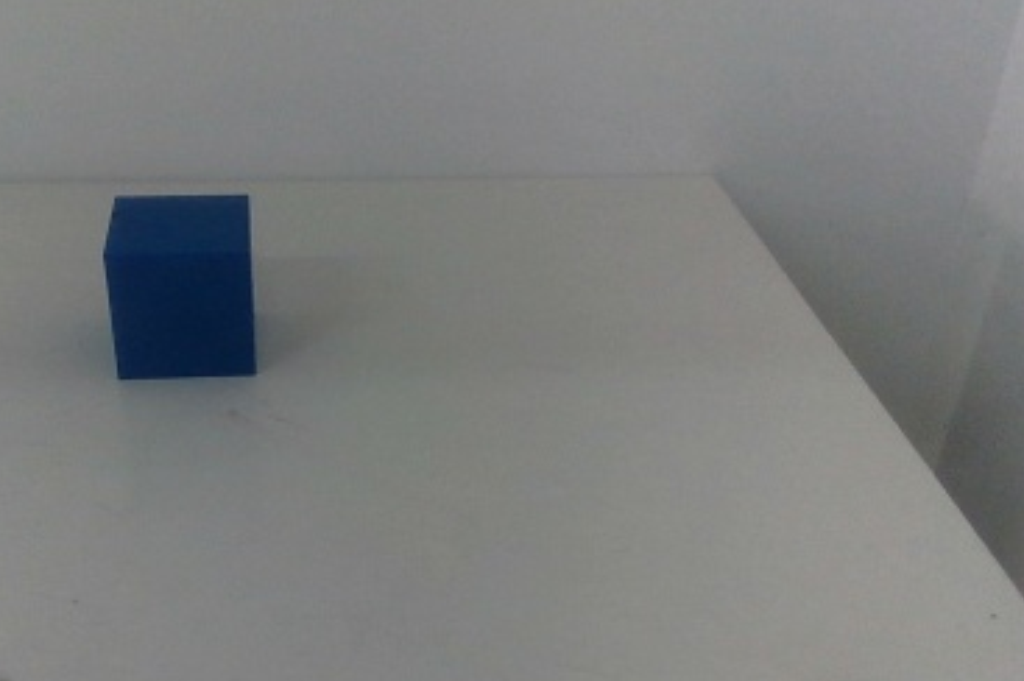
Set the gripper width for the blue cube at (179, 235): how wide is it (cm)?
Around 5.0cm, I'd say.
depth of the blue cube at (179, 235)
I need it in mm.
Close to 452mm.
